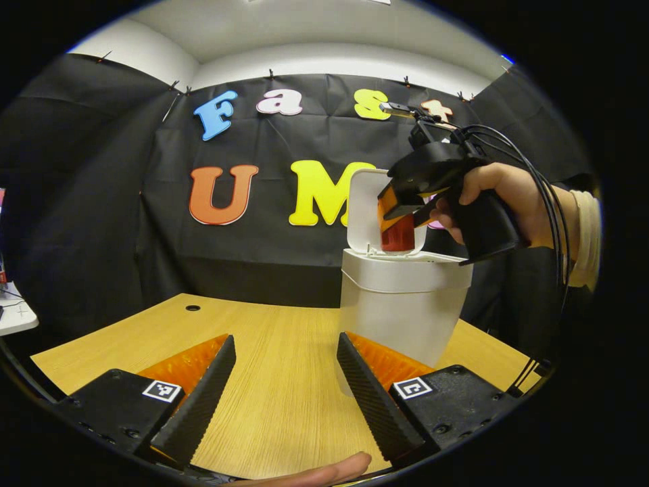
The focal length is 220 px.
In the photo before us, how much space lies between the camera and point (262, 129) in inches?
32.18

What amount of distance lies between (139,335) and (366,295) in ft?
1.627

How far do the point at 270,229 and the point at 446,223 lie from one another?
671 millimetres

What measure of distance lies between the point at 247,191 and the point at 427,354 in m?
0.834

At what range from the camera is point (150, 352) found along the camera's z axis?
27.1cm

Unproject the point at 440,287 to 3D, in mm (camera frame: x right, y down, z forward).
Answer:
(160, 64, 258)

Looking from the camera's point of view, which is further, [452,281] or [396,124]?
[396,124]

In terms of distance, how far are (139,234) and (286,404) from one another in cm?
93.4

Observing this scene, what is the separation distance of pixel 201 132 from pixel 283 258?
0.793m

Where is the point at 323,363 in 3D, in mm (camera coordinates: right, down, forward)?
(8, 277, 380)

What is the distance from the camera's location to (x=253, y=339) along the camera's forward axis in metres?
0.442

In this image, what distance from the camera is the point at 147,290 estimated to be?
2.316 feet

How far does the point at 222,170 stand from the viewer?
79.5cm

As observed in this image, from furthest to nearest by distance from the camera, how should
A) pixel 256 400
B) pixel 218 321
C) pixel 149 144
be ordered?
pixel 149 144
pixel 218 321
pixel 256 400

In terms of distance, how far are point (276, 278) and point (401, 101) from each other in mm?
1196

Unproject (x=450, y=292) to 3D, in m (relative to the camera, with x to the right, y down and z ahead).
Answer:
(0.183, 0.075, 0.264)

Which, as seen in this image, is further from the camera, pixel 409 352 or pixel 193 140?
pixel 193 140

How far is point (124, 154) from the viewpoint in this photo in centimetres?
52.6

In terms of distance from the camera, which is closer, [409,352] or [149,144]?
[409,352]

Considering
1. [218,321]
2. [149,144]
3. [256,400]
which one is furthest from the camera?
[149,144]

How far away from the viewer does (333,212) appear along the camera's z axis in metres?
0.824

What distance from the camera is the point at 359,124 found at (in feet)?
2.838

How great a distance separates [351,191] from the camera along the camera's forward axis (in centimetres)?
41.8
